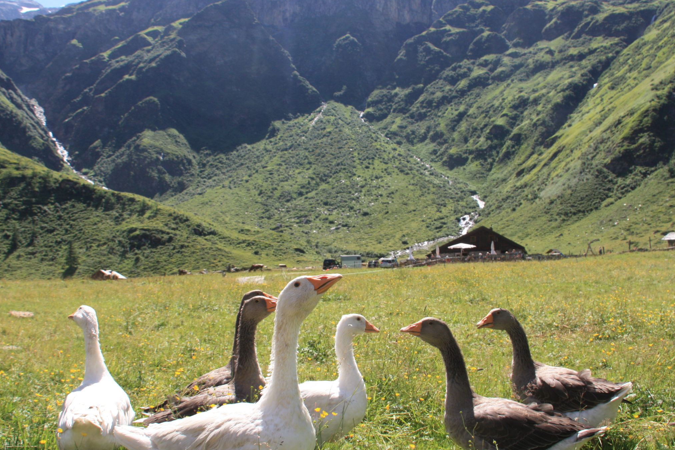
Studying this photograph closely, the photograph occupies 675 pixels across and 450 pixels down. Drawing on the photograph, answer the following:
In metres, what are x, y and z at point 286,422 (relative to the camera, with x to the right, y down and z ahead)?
(-0.40, 1.55, 3.27)

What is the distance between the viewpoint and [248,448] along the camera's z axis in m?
3.17

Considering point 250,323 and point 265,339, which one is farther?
point 265,339

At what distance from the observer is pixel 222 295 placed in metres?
18.2

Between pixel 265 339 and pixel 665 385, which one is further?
pixel 265 339

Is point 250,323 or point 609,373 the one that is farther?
point 609,373

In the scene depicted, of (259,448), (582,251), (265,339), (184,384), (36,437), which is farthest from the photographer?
(582,251)

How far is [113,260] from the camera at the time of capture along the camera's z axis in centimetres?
6146

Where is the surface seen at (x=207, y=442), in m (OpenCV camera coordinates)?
(-1.03, 1.72, 3.29)

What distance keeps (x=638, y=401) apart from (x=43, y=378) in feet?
29.0

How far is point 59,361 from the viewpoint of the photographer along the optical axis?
8294 millimetres

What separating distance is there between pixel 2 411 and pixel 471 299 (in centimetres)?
1316

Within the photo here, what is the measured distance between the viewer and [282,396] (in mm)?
3383

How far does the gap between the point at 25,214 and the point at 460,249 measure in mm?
65522

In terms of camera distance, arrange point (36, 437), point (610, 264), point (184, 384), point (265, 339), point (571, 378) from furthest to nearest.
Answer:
point (610, 264) > point (265, 339) > point (184, 384) > point (571, 378) > point (36, 437)

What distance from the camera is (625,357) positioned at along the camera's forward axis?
24.0 ft

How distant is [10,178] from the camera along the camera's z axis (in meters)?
69.3

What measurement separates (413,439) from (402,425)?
522mm

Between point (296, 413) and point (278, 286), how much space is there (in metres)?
17.5

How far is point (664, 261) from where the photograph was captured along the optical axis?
26.1 meters

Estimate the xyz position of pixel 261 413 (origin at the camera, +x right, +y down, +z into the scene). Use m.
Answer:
(-0.62, 1.52, 3.36)

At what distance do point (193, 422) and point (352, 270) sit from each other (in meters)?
37.0

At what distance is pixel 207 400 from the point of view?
4869 millimetres
